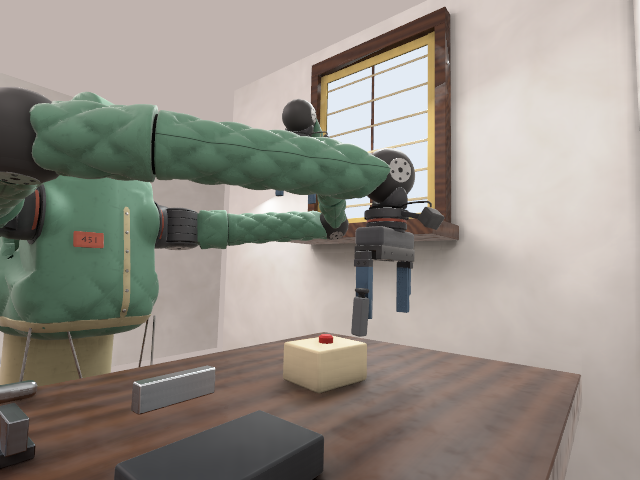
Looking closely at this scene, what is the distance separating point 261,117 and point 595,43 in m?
2.197

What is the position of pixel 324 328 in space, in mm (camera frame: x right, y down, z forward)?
(30, 588, 2382)

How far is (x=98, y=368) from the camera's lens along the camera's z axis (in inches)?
44.26

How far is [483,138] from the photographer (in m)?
1.837

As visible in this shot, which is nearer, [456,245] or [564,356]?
[564,356]

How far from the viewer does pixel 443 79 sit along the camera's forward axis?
1.913 m

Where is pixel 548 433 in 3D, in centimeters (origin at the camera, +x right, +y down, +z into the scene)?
(23.7, 20.1, 37.2)

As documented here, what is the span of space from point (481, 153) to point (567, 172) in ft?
1.285

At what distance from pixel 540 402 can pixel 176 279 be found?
4221 millimetres

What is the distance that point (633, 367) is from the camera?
1410 mm

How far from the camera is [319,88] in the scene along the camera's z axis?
2.503m

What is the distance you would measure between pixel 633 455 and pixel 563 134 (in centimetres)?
133.7

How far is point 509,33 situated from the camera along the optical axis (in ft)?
5.898

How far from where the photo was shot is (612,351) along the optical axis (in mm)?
1453

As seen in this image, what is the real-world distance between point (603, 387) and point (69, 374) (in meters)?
1.951

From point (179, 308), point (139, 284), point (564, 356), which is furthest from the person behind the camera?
point (179, 308)

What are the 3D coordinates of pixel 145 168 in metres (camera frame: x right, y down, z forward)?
(-0.213, -0.087, 0.437)

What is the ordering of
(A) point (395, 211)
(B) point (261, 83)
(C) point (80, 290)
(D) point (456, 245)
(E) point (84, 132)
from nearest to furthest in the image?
(E) point (84, 132) → (A) point (395, 211) → (C) point (80, 290) → (D) point (456, 245) → (B) point (261, 83)

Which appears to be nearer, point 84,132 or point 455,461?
point 455,461

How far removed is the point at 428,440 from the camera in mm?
350

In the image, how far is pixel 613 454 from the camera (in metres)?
1.427

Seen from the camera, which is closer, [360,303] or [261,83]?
[360,303]

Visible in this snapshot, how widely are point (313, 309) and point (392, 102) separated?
1421 millimetres
